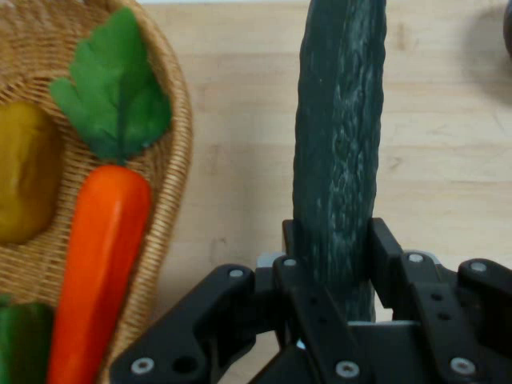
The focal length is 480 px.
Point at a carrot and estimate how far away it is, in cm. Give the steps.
Pixel: (114, 196)
Edge pixels: (65, 270), (126, 284)
Apparent size = sqrt((126 - 65)^2 + (284 - 270)^2) = 63 px
Real size: about 3.7 cm
Depth = focal length * real size / apparent size = 480 * 3.7 / 63 = 28.2 cm
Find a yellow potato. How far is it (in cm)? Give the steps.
Pixel: (30, 142)
Edge pixels: (31, 105), (31, 238)
Apparent size = 238 - 105 = 133 px
Real size: about 8.7 cm
Depth = focal length * real size / apparent size = 480 * 8.7 / 133 = 31.4 cm
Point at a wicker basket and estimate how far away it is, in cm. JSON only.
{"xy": [42, 31], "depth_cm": 36.3}
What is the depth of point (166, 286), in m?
0.324
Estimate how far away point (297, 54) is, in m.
0.374
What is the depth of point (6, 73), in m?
0.369
